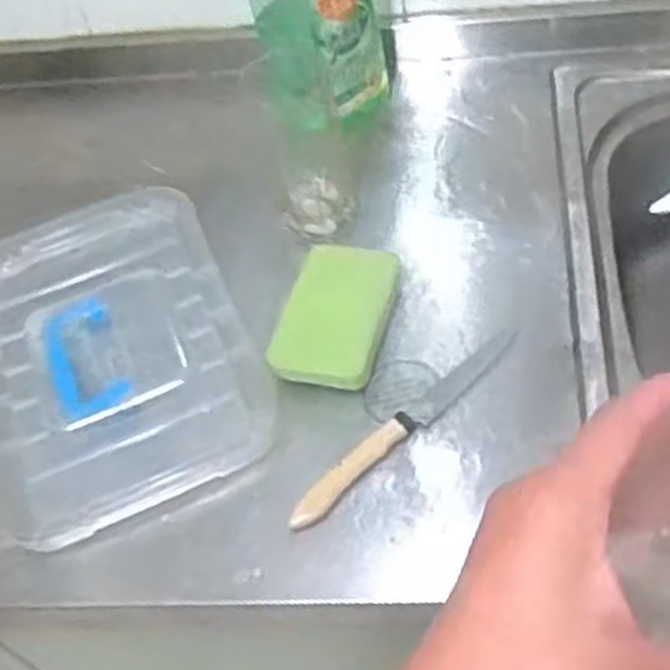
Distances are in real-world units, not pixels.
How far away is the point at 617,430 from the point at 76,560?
465 millimetres

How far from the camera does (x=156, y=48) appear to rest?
95.5cm

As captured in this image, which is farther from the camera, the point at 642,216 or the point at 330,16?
the point at 642,216

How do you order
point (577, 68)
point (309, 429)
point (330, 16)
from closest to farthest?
point (309, 429) < point (330, 16) < point (577, 68)

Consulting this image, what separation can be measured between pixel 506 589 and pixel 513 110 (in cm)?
65.3

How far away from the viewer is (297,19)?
0.77 metres

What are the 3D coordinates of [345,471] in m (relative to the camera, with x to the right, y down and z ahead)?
(0.008, 0.092, 0.650)

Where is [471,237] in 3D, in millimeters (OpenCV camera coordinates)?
(112, -79, 762)

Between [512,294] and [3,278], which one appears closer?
[512,294]

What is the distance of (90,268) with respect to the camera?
79.6 centimetres

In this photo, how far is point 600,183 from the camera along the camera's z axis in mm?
782

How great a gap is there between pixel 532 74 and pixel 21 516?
22.64 inches

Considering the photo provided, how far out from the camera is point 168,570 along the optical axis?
64.2 centimetres

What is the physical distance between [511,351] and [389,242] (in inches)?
5.82

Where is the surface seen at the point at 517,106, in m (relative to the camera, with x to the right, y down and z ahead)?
(0.166, -0.208, 0.847)

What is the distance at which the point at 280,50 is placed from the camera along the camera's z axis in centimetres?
78.7

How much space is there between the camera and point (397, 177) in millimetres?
819

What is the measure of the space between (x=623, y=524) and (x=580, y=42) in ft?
2.47

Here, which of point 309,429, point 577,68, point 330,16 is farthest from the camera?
point 577,68

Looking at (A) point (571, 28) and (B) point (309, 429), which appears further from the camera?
(A) point (571, 28)

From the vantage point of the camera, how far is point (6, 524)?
66.9 centimetres

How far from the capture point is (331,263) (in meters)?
0.72

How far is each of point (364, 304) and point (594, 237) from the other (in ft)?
0.65
